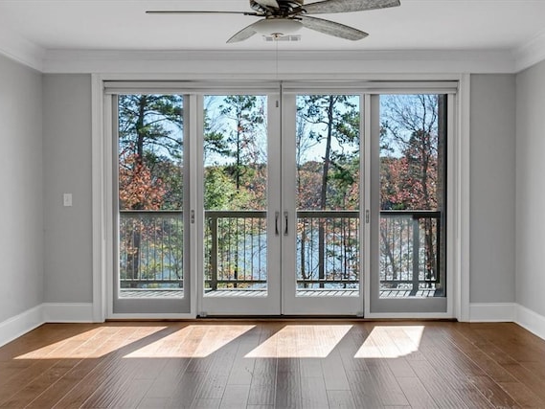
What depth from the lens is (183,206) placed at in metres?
5.53

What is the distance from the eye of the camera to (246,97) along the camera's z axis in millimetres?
5538

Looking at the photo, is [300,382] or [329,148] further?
[329,148]

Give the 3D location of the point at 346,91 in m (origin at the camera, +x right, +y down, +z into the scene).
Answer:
(0.68, -1.04, 5.44)

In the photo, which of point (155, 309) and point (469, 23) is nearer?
point (469, 23)

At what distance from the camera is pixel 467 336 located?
191 inches

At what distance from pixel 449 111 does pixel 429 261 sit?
1.41 meters

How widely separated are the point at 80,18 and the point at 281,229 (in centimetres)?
248

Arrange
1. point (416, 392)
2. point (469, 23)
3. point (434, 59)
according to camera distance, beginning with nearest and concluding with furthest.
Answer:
point (416, 392) < point (469, 23) < point (434, 59)

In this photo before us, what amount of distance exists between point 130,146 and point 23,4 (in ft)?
5.83

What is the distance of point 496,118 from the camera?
5.38 meters

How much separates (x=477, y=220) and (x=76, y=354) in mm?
3599

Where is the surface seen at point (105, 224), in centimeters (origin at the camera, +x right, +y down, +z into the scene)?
(-154, 19, 550)

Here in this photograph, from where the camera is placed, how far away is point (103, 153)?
5465mm

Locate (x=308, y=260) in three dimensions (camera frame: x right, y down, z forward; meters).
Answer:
(0.34, 0.52, 5.55)

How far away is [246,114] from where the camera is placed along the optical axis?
218 inches

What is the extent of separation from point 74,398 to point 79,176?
2.49m

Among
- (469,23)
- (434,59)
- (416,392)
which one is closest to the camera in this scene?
(416,392)

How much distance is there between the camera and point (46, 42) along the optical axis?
502 cm

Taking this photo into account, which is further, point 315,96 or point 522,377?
point 315,96

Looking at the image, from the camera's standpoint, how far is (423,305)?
5.51 m

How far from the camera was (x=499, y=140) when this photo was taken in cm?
538

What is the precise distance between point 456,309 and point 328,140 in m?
1.97
